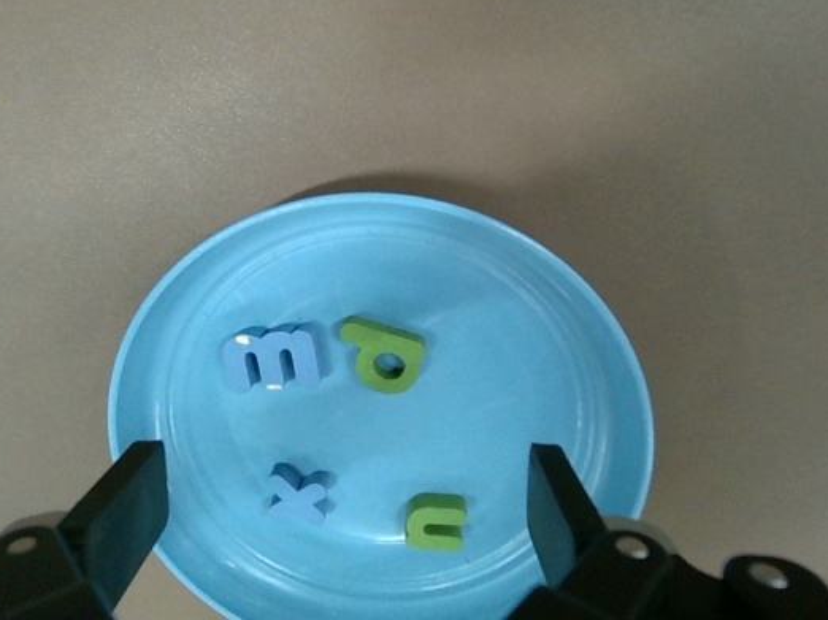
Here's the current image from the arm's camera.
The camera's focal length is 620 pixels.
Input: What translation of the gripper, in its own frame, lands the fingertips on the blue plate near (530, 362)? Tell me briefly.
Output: The move is 0.065 m to the right, 0.012 m up and 0.070 m forward.
